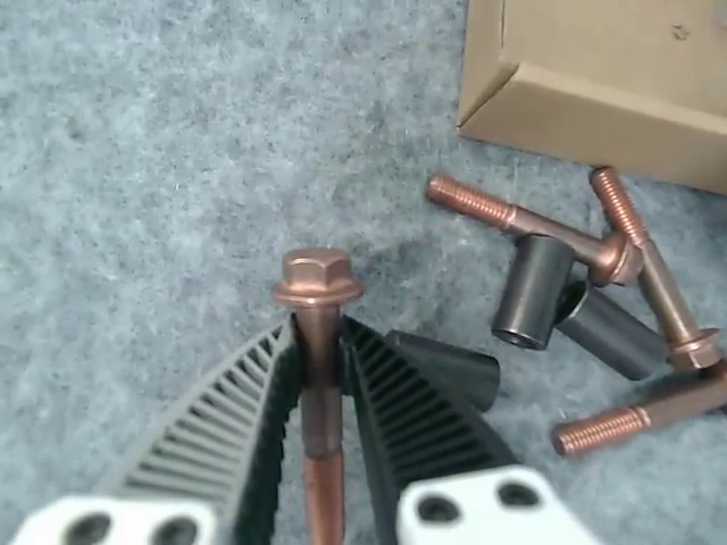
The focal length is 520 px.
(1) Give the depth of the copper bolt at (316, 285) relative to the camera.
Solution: approximately 11.9 centimeters
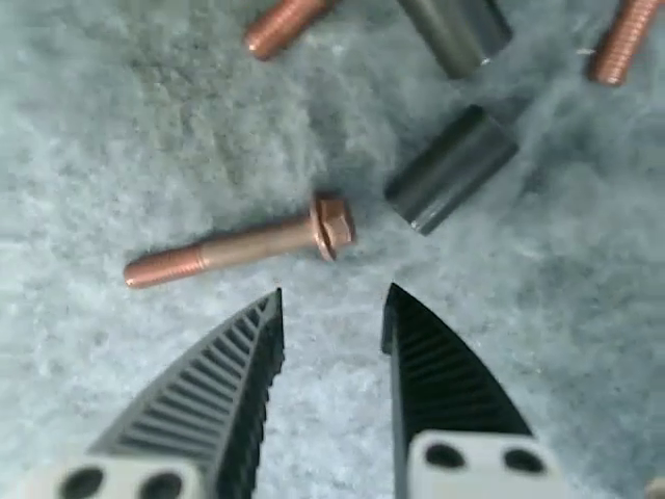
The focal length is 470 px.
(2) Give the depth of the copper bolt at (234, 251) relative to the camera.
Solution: approximately 14.8 centimeters
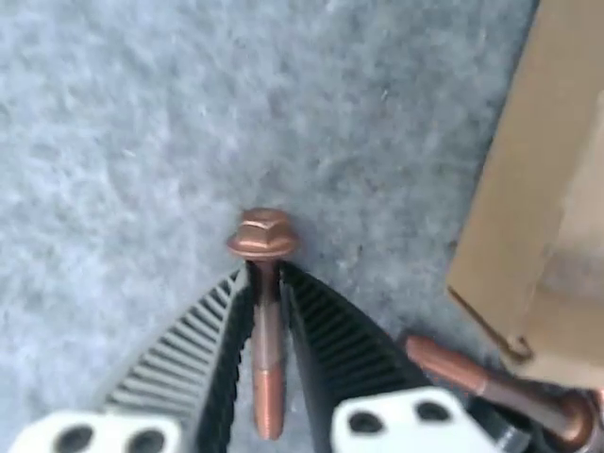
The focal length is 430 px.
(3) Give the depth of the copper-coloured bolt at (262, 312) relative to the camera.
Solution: approximately 12.5 centimeters
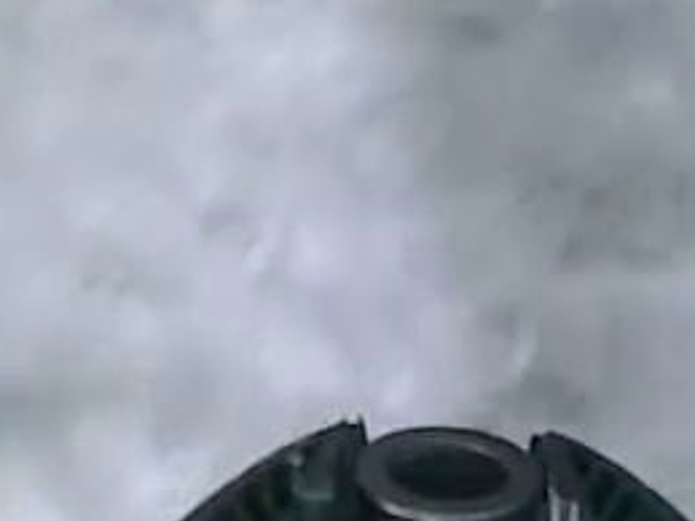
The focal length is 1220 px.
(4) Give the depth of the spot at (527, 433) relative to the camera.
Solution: approximately 14.9 centimeters
